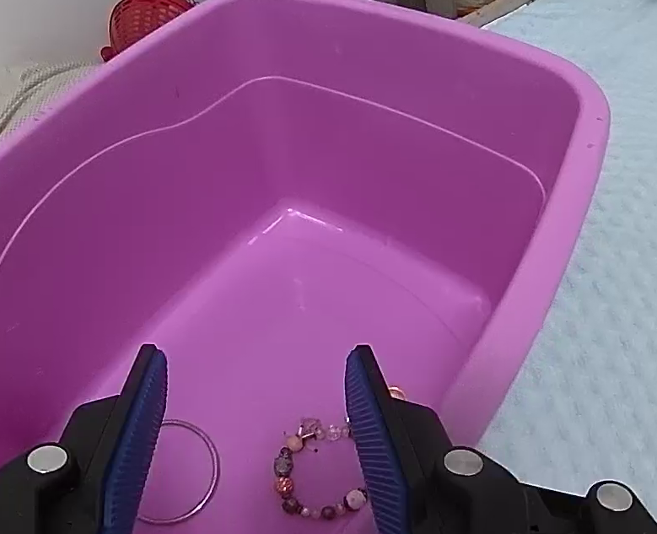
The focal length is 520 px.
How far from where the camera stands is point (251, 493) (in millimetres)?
296

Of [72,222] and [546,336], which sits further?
[546,336]

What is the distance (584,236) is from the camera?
1.265 ft

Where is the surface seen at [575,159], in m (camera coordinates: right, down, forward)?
(0.100, -0.041, 0.188)

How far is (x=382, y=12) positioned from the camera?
0.27m

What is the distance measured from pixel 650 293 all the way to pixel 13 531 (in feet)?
1.36

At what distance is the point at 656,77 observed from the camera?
0.51 m

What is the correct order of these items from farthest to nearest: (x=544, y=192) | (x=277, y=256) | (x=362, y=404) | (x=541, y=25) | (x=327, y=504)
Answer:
1. (x=541, y=25)
2. (x=277, y=256)
3. (x=327, y=504)
4. (x=544, y=192)
5. (x=362, y=404)

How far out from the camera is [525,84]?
24.1 centimetres

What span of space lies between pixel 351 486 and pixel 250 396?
9.1 centimetres

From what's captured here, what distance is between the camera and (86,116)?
0.26 metres

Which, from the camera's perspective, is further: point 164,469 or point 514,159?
point 164,469

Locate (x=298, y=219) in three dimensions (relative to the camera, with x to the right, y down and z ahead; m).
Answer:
(-0.024, -0.038, 0.421)

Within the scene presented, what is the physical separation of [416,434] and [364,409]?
0.01m

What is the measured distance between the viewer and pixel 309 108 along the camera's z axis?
13.68 inches

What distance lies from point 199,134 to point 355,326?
16.9 cm

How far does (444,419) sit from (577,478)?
8.43 inches

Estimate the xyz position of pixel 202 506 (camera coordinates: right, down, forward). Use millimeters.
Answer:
(-74, 150, 291)

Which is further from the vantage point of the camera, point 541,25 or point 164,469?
point 541,25

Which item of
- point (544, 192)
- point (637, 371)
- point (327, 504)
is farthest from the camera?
point (637, 371)

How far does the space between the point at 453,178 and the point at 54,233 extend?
24.3 centimetres

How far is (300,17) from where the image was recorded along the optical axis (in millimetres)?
298

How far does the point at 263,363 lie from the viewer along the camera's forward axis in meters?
0.35
